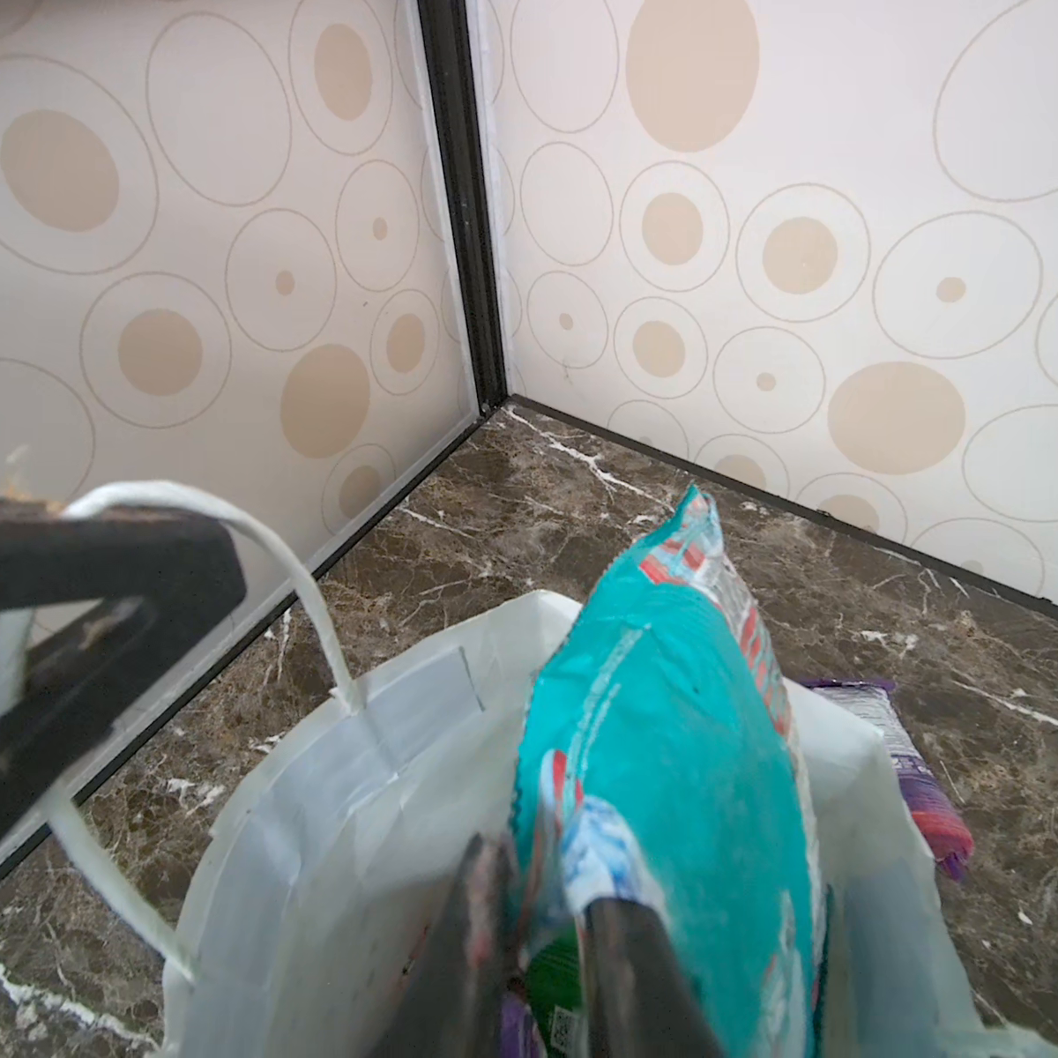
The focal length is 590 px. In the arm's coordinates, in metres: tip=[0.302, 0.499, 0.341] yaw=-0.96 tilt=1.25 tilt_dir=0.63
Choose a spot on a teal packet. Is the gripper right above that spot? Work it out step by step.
Teal packet: at (660, 809)
Going straight down, the gripper lands at: (538, 861)
Offset right in the image ≈ 0.019 m
Offset up in the image ≈ 0.003 m
Image right, in the arm's axes = (cos(yaw), sin(yaw)) = (cos(-0.96), sin(-0.96)) = (0.574, -0.819)
Image up, in the arm's axes = (-sin(yaw), cos(yaw)) = (0.819, 0.574)
Move = offset right × image right + offset up × image up = 0.019 × (0.574, -0.819) + 0.003 × (0.819, 0.574) = (0.013, -0.014) m
New position = tip + move = (0.302, 0.499) + (0.013, -0.014) = (0.315, 0.485) m
Distance to move = √(0.013² + (-0.014)²) = 0.019 m
Lined up (within 0.02 m)? 0.019 < 0.02, so yes
